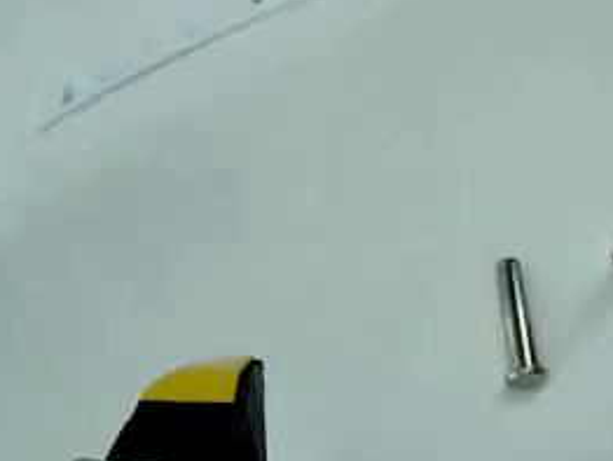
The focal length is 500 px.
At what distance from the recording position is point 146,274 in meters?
0.26

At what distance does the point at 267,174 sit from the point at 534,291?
158 millimetres

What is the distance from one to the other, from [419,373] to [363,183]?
110mm

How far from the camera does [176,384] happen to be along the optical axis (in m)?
0.11

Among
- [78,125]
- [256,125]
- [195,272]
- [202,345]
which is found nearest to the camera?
[202,345]

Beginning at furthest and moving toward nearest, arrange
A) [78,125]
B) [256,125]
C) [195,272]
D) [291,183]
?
1. [78,125]
2. [256,125]
3. [291,183]
4. [195,272]

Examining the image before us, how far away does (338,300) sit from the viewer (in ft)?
0.74

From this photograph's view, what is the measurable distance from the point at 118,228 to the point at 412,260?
0.571 feet

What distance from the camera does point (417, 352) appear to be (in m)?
0.20

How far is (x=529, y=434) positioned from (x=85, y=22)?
0.56 metres

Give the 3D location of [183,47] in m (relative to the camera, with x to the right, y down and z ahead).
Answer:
(-0.113, -0.145, 0.397)

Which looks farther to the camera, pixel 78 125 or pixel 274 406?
pixel 78 125

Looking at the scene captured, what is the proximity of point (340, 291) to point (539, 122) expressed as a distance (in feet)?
0.51

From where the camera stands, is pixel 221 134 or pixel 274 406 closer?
pixel 274 406

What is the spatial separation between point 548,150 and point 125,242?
0.813ft

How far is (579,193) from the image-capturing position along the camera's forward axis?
0.744 ft

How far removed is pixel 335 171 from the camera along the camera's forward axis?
0.897 feet

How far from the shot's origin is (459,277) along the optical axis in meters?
0.22

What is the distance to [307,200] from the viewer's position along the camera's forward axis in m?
0.27

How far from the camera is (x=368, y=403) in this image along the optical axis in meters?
0.19

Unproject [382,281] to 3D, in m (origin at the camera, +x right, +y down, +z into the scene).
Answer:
(0.034, 0.023, 0.225)

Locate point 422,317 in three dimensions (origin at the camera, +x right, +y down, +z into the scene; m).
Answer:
(0.048, 0.038, 0.210)

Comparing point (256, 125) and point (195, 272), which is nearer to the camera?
point (195, 272)
